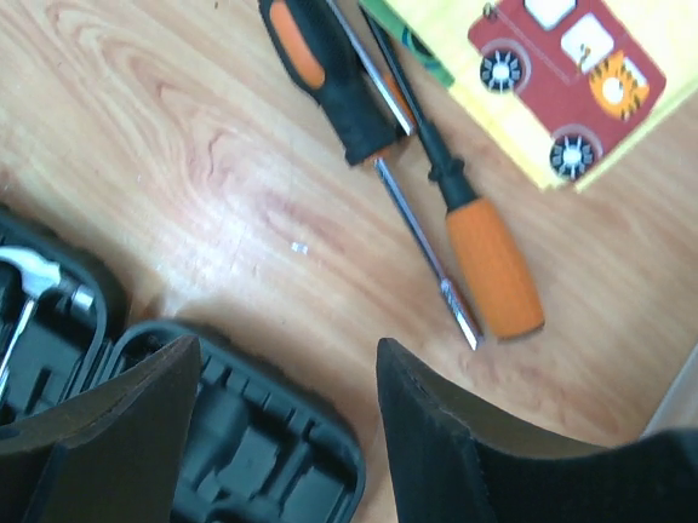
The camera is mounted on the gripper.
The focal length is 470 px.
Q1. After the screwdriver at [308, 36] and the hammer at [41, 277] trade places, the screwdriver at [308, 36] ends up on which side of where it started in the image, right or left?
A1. left

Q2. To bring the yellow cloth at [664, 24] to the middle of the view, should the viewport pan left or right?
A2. right

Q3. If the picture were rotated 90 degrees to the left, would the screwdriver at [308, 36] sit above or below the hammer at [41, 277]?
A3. above

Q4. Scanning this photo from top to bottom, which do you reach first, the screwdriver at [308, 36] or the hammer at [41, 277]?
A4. the screwdriver

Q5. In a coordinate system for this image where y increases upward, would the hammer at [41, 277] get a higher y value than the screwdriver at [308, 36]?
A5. no

